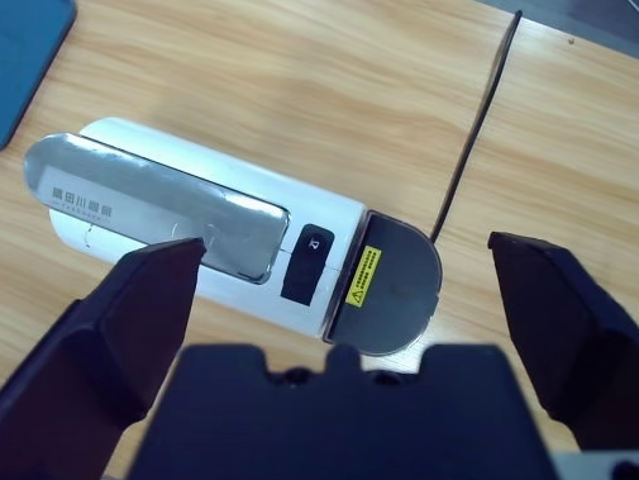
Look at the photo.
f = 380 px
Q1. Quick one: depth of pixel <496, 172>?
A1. Approximately 43.7 cm.

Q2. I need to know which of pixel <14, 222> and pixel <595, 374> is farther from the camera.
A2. I think pixel <14, 222>.

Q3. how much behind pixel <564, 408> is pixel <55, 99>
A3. About 41.5 cm further away.

